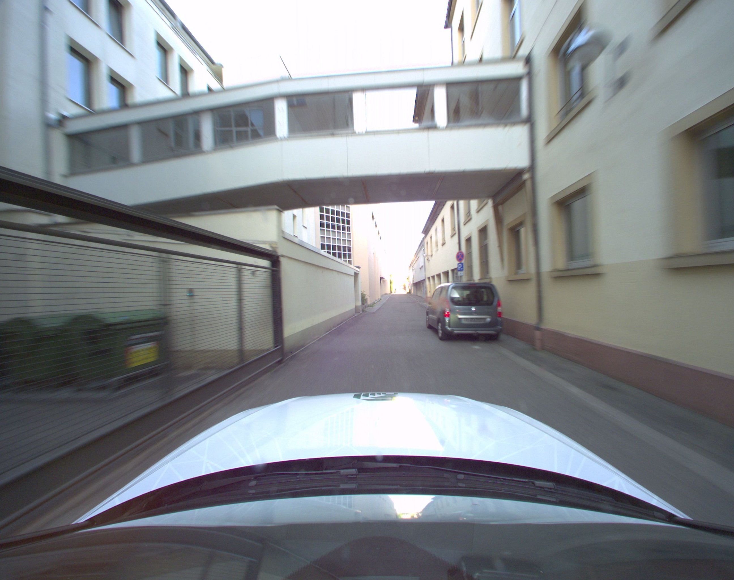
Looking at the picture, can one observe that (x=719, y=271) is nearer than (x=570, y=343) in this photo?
Yes

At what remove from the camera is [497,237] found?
30.2 ft

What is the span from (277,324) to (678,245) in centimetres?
659

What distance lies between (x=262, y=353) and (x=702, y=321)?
6.25 m

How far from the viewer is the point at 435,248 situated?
80.7ft

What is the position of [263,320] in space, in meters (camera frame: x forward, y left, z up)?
(6.19, 2.46, -0.71)

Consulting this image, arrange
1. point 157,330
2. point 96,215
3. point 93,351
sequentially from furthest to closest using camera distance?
point 157,330 → point 93,351 → point 96,215

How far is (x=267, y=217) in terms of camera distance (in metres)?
6.22

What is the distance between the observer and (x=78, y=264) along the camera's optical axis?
6.69 m

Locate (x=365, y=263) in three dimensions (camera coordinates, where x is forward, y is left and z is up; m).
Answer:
(24.69, 0.63, 2.21)

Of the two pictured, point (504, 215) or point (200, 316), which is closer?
point (200, 316)

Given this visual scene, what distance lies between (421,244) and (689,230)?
34.0m

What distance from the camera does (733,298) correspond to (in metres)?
2.86

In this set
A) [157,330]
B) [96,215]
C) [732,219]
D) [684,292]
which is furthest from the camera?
[157,330]

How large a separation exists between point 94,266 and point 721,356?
11181 mm

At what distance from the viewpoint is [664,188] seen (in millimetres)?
3489

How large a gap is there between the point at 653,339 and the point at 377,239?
117 ft

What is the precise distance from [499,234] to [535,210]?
2304 mm

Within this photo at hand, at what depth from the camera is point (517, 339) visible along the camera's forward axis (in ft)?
25.9

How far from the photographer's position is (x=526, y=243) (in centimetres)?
731

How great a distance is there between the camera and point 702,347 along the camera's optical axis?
125 inches

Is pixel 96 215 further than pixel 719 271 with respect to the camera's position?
No

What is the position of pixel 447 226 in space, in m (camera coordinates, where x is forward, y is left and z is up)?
(18.53, -5.09, 4.13)
